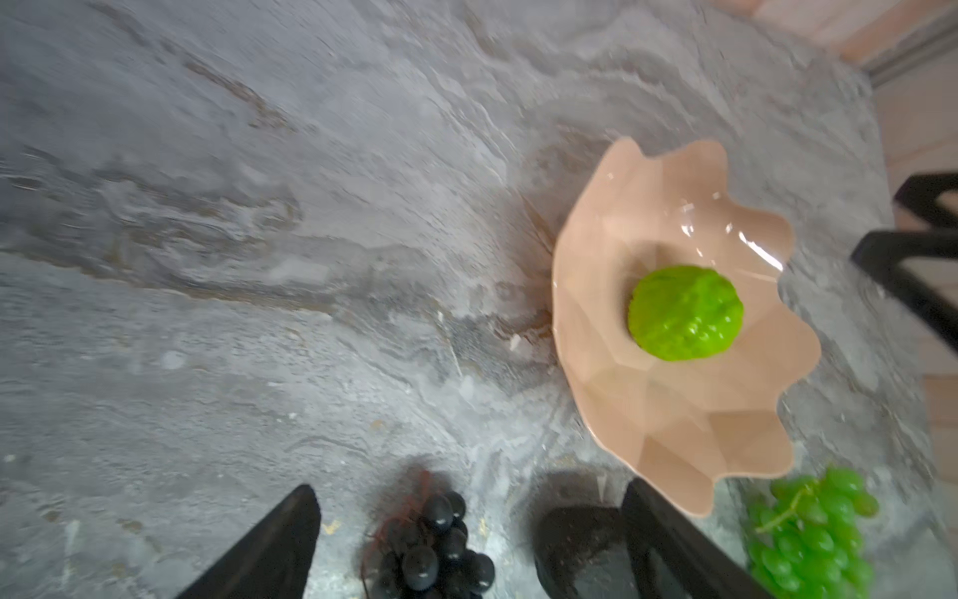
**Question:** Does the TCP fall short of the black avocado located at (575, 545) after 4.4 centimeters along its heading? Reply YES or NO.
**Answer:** YES

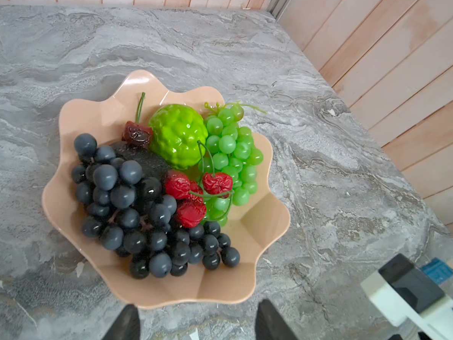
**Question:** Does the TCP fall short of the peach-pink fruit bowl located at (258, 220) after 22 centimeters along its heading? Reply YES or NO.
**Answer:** NO

